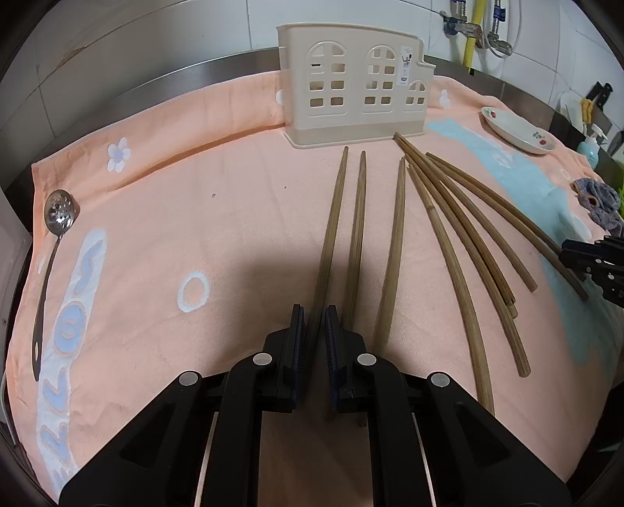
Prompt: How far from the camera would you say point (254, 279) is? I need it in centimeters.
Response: Looks like 14.3 cm.

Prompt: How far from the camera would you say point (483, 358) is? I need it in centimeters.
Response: Looks like 10.2 cm.

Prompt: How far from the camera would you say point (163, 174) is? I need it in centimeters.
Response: Looks like 23.5 cm.

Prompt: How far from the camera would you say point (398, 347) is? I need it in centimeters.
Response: Looks like 11.4 cm.

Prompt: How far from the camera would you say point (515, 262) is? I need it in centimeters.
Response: Looks like 14.1 cm.

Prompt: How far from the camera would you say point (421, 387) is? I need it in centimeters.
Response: Looks like 6.8 cm.

